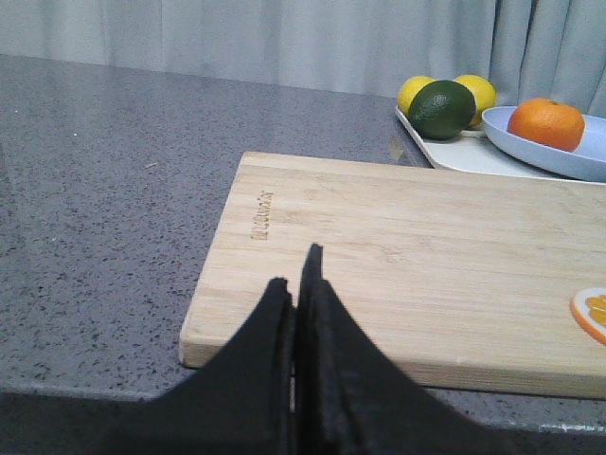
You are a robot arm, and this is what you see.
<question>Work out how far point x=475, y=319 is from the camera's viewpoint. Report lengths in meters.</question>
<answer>0.227 m.</answer>
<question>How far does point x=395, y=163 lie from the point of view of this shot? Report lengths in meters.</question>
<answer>0.471 m.</answer>
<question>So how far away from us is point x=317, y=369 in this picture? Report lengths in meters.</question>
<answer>0.086 m.</answer>
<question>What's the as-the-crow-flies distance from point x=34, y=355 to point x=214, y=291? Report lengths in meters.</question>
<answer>0.079 m.</answer>
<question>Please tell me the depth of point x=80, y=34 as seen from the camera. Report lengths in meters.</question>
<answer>0.739 m.</answer>
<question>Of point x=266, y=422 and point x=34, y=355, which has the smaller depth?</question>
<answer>Point x=266, y=422.</answer>
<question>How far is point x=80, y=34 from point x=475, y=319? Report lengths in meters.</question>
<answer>0.747 m.</answer>
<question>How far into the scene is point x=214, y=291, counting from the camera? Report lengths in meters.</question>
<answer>0.224 m.</answer>
